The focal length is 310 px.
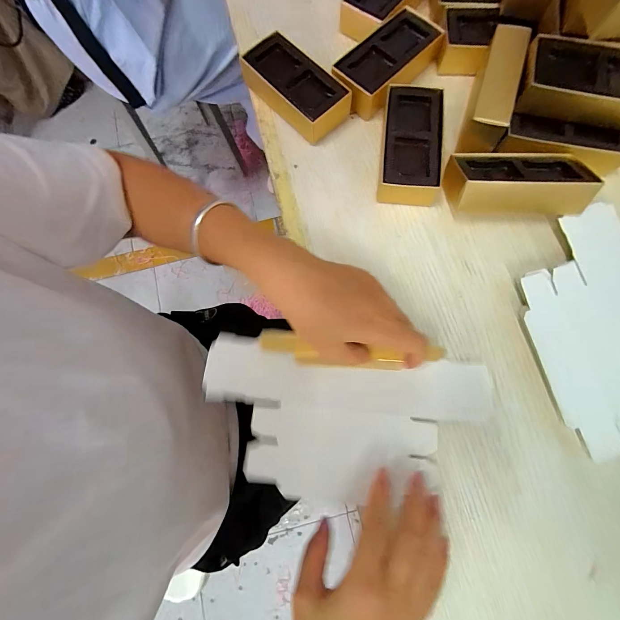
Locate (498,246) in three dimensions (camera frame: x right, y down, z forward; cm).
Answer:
(18.4, -6.2, 30.2)

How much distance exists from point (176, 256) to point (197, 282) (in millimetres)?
129

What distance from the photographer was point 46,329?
0.609 ft

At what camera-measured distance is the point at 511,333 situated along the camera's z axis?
283 mm

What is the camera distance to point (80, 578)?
0.164 metres

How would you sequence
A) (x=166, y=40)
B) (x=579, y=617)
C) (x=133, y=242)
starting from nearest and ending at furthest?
(x=579, y=617) < (x=166, y=40) < (x=133, y=242)

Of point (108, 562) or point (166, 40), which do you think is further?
point (166, 40)

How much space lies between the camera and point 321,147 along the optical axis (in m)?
0.334

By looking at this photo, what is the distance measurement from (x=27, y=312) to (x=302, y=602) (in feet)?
0.818

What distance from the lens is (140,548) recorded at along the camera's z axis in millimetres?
197

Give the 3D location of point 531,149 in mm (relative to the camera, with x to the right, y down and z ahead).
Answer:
(213, -154, 298)

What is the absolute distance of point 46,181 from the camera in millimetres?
206

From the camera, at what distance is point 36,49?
1.123 meters

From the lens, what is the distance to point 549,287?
0.273 metres

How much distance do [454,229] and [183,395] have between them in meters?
0.310

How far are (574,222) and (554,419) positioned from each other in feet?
0.589

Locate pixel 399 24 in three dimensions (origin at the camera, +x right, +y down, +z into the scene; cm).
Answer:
(9.7, -30.9, 33.4)

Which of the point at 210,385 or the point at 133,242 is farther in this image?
the point at 133,242

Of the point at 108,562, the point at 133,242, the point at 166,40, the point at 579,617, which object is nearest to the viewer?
the point at 108,562

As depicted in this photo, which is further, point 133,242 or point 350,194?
point 133,242

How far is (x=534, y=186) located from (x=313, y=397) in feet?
0.862

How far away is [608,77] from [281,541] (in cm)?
112.3

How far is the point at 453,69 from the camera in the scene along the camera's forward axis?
34.4cm
